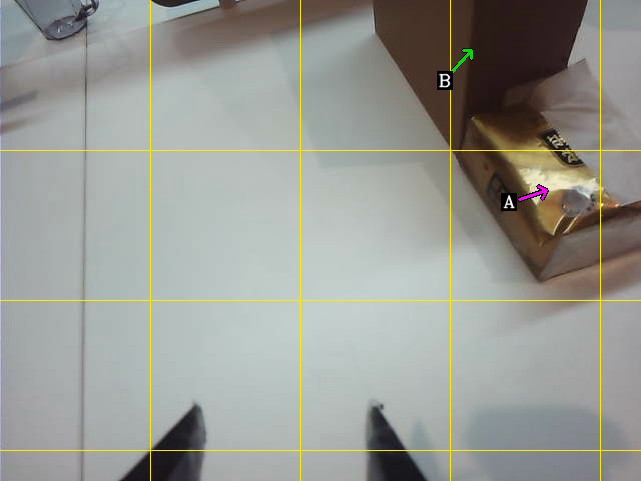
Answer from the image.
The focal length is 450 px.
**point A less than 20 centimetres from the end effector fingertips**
No

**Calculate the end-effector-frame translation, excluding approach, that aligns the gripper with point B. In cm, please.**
Move 11.1 centimetres to the right and 4.0 centimetres up.

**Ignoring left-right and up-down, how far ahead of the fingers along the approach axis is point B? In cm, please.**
I'd say 29.8 centimetres.

